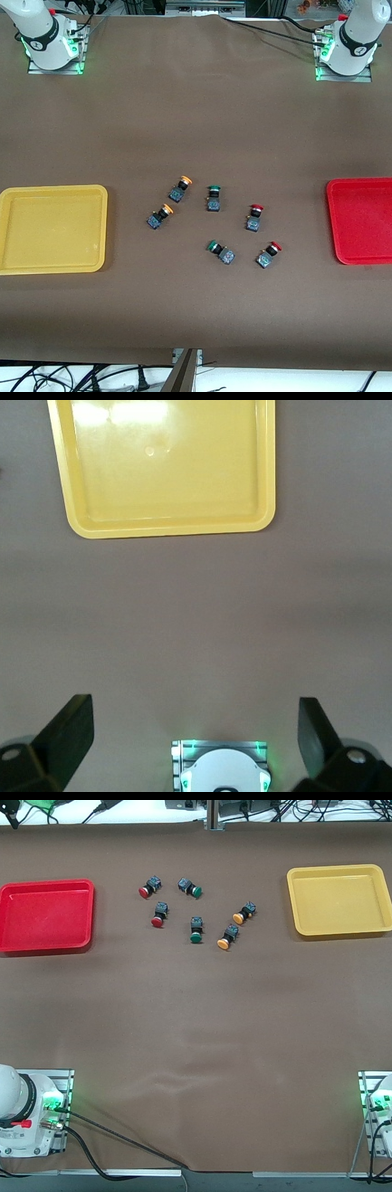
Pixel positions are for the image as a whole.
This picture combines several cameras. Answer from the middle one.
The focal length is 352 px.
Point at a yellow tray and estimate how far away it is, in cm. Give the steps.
Location: (166, 525)
Endpoints: (55, 448), (275, 448)
Size in pixels = 275 − 55 = 220 px
Physical size ≈ 33.9 cm
Distance = focal length × physical size ÷ size in pixels = 352 × 33.9 ÷ 220 = 54.2 cm
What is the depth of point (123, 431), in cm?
55.2
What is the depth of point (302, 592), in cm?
62.1
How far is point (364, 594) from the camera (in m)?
0.620
